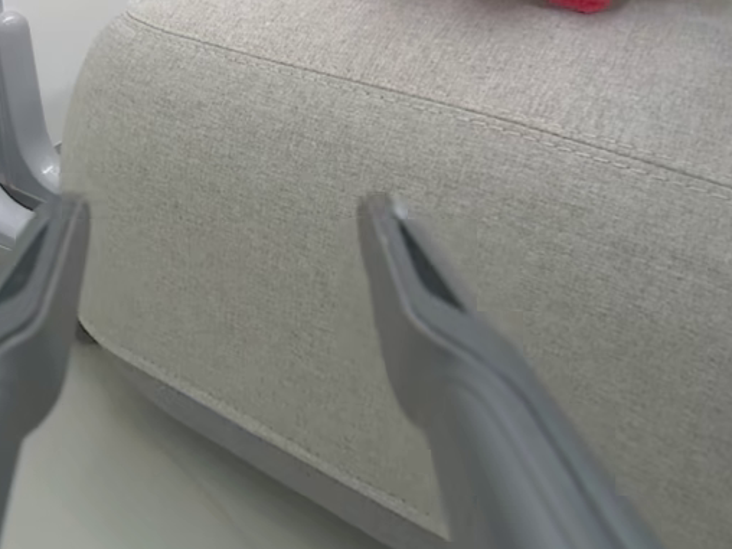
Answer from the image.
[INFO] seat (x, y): <621, 172>
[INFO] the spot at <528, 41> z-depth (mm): 318
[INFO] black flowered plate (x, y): Not visible
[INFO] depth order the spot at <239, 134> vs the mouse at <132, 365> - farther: Not in this picture
